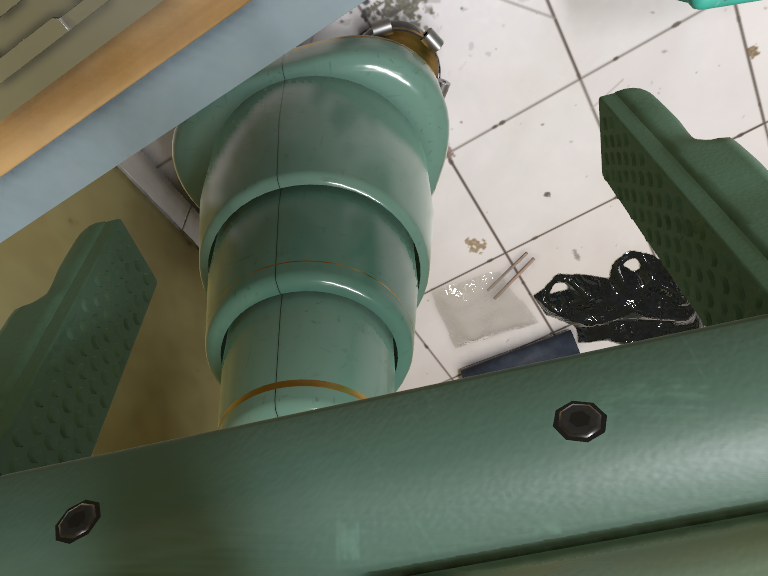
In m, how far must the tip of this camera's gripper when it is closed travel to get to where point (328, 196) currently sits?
0.64

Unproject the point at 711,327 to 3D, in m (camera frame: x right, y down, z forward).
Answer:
(0.033, 0.004, 0.064)

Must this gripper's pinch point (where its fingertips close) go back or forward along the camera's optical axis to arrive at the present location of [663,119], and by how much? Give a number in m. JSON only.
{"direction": "back", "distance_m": 0.028}

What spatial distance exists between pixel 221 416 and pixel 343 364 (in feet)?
0.43

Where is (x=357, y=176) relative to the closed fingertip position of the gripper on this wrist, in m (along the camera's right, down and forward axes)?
(-0.028, -0.117, 0.651)

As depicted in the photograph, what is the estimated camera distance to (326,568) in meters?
0.05

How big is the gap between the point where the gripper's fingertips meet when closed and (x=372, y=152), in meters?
0.72

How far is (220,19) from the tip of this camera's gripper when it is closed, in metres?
0.31

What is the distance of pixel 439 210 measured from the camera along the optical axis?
1441mm

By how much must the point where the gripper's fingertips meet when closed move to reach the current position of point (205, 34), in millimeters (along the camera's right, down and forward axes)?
(-112, -145, 272)

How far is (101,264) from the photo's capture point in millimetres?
138

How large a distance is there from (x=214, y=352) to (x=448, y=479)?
0.71m

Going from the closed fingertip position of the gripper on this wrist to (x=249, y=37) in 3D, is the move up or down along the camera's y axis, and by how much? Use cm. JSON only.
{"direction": "up", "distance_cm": 14.4}

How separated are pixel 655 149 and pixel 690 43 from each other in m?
1.33

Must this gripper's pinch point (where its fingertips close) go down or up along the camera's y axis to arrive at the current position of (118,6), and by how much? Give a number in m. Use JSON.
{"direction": "up", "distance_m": 0.145}

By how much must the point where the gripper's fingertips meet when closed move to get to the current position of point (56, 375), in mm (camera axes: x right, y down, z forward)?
(-53, 37, -36)

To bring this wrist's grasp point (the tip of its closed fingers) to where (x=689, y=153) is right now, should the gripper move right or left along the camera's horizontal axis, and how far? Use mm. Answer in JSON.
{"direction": "right", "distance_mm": 58}

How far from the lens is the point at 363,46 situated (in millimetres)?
989

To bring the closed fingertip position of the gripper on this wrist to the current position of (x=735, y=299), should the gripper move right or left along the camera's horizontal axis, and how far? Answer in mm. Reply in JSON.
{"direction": "right", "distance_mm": 55}

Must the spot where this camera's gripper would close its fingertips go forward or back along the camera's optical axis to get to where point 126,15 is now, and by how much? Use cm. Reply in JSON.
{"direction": "forward", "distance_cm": 23.3}
